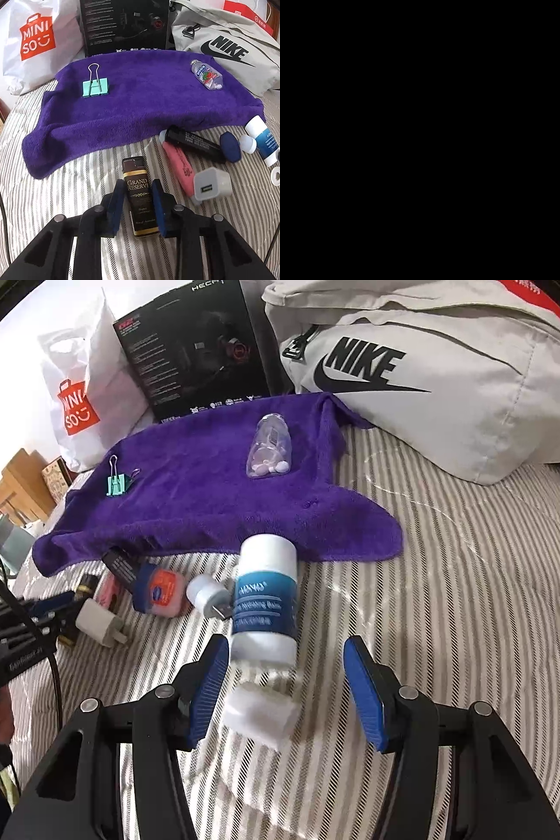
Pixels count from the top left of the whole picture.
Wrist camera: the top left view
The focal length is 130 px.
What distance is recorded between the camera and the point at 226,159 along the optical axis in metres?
0.127

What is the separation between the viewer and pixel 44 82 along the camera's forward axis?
0.247m

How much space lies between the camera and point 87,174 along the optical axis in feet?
0.427

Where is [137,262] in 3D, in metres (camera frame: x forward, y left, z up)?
(0.079, 0.001, -0.108)

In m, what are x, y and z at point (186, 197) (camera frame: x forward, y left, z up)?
(0.116, -0.047, -0.056)

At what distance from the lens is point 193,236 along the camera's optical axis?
5.0cm

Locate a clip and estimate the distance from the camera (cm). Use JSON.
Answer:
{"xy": [95, 86], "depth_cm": 19.0}

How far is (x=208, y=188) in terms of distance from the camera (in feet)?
0.314

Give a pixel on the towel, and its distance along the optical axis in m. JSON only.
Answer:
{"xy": [140, 103], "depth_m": 0.183}

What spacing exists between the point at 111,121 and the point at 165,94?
11.4 centimetres

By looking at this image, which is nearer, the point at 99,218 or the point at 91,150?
the point at 99,218

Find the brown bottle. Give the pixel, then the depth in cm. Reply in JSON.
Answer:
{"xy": [140, 194], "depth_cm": 10.9}

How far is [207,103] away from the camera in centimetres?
18.9

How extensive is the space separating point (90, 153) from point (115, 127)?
0.156ft

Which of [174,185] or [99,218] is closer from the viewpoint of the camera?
[99,218]

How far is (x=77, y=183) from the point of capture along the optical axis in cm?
12.4

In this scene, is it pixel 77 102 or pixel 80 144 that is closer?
pixel 80 144

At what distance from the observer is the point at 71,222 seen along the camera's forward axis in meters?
0.063

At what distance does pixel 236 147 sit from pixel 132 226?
0.132 m

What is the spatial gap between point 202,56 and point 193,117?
0.238m
